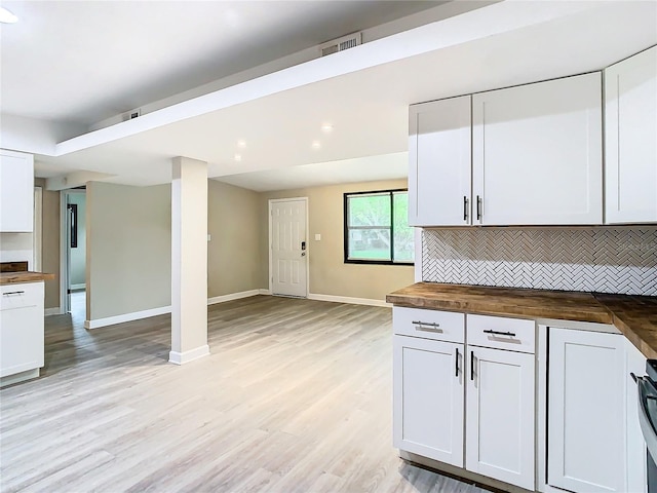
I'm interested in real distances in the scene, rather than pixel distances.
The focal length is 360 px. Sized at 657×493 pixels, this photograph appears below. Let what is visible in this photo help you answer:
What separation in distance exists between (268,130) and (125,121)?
1.24 m

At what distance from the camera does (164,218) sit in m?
6.12

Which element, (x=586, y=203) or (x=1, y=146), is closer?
(x=586, y=203)

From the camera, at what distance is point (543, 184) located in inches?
74.7

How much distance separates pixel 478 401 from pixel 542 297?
643 millimetres

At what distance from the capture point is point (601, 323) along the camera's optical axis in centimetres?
153

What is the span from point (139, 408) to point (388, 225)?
4.91 metres

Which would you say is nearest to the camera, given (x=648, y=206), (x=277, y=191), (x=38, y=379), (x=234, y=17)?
(x=648, y=206)

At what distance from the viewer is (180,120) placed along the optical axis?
8.29 ft

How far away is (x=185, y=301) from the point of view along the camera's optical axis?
12.2 feet

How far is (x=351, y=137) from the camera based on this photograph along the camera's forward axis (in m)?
2.93

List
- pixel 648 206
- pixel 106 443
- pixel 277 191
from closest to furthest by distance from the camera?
pixel 648 206
pixel 106 443
pixel 277 191

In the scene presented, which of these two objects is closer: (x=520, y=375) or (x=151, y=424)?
(x=520, y=375)

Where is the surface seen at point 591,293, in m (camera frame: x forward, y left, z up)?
(2.02, -1.47, -0.26)

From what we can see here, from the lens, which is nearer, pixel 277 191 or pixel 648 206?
pixel 648 206

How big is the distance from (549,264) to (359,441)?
159 cm

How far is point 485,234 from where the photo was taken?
234 centimetres

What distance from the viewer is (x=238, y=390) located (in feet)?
9.93

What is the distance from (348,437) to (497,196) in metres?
1.74

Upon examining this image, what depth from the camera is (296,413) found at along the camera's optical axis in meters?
2.65

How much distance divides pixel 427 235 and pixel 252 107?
1.43m

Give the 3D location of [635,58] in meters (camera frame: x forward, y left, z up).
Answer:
(1.59, -1.35, 0.83)

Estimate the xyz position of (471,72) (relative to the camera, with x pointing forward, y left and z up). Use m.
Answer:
(1.77, -0.70, 0.85)
